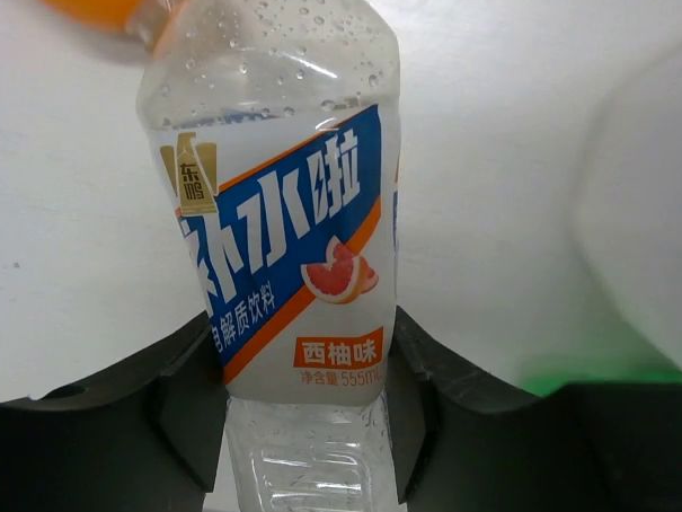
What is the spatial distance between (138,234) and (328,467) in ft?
0.515

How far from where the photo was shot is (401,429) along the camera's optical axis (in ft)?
0.349

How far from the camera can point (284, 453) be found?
0.130 metres

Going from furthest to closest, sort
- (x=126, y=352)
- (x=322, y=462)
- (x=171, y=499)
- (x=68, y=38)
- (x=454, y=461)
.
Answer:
(x=126, y=352)
(x=68, y=38)
(x=322, y=462)
(x=171, y=499)
(x=454, y=461)

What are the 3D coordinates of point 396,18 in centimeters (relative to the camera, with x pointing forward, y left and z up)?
(20.1, -2.5, 10.7)

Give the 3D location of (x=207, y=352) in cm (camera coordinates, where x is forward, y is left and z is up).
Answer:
(11.1, 3.4, -2.4)

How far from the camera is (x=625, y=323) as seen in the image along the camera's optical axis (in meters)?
0.246

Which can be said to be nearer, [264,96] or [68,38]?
[264,96]

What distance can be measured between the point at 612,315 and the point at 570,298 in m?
0.026

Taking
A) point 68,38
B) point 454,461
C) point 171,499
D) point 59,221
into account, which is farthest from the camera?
point 59,221

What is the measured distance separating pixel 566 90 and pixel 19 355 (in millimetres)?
320

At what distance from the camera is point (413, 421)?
0.091 meters

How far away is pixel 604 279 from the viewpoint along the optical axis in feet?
0.780

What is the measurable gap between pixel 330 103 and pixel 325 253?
0.032 meters

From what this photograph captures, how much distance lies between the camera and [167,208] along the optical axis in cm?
22.2

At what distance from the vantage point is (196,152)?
90 mm

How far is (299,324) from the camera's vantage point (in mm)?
106

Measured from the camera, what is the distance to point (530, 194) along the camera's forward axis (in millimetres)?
225

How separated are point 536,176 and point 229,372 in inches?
7.11

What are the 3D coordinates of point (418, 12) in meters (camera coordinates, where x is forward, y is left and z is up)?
(0.201, -0.035, 0.109)

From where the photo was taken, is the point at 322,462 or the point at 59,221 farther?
the point at 59,221

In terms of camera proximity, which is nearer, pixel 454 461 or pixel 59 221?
pixel 454 461

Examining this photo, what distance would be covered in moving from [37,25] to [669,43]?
0.946 feet
